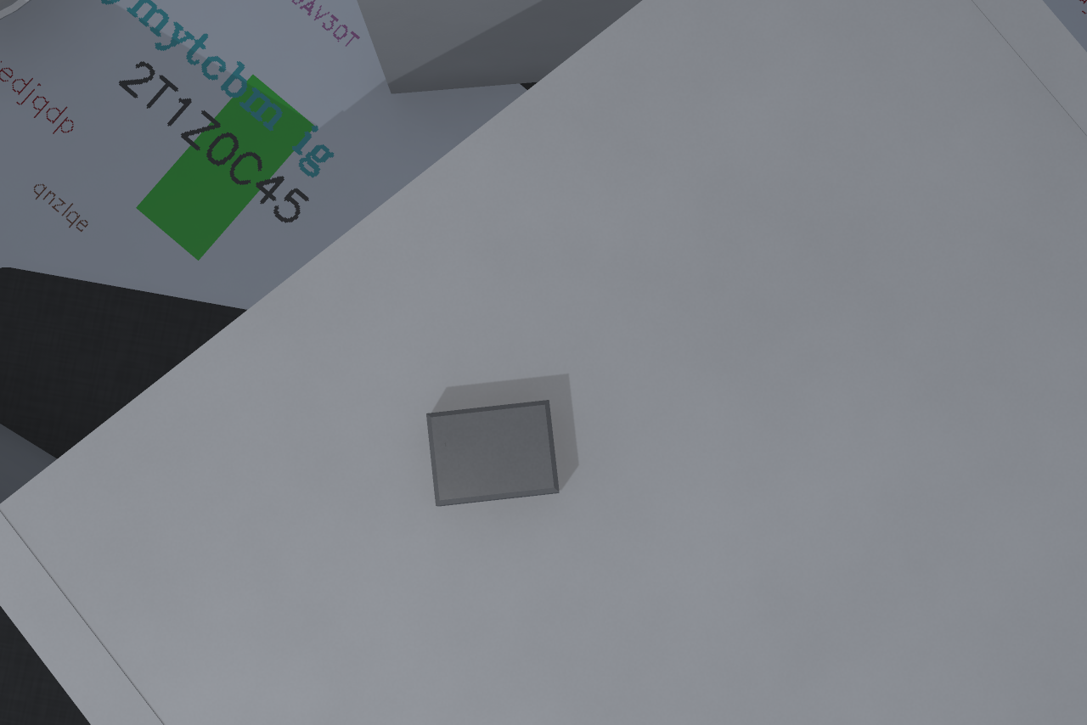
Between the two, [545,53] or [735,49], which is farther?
[545,53]

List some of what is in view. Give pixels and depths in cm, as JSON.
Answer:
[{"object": "block", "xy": [492, 452], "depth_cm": 49.0}]

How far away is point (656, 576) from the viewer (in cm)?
49.9

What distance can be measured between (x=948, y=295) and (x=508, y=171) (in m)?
0.128

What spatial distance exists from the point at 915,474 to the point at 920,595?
0.033 meters

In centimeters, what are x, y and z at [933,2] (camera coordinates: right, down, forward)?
(11.1, -10.2, 51.4)

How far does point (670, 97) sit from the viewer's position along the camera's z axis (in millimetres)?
512

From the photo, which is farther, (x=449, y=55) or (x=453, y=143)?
(x=453, y=143)

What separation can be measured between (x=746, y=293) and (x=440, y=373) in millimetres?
89

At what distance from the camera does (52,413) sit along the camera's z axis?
0.766m

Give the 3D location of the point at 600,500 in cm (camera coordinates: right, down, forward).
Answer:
(1.6, 3.8, 50.1)

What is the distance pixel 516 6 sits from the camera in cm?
66.6

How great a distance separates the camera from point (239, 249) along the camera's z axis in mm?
774

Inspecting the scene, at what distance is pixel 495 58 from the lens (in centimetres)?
73.4

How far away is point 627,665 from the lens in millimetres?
496

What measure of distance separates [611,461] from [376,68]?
0.332 m

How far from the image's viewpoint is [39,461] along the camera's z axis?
719 millimetres
